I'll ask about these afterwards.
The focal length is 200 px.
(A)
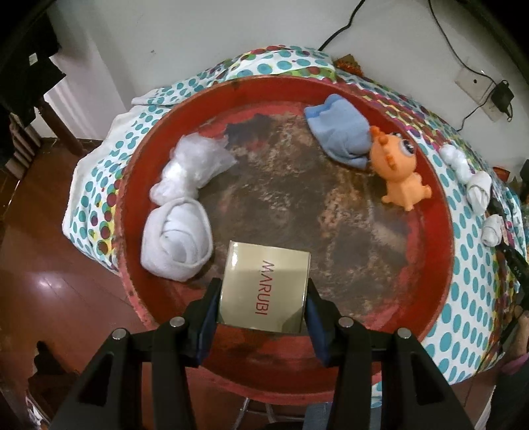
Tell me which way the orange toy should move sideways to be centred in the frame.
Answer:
Left.
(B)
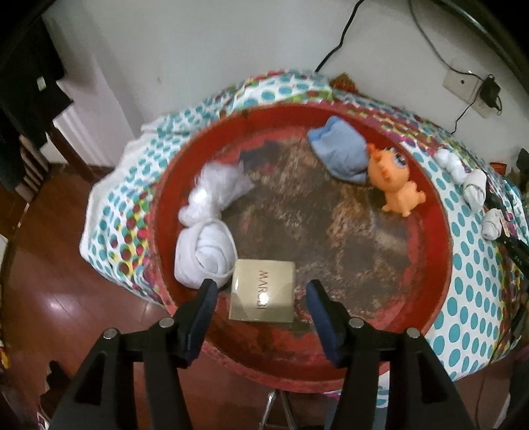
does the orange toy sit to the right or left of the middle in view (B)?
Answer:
Right.
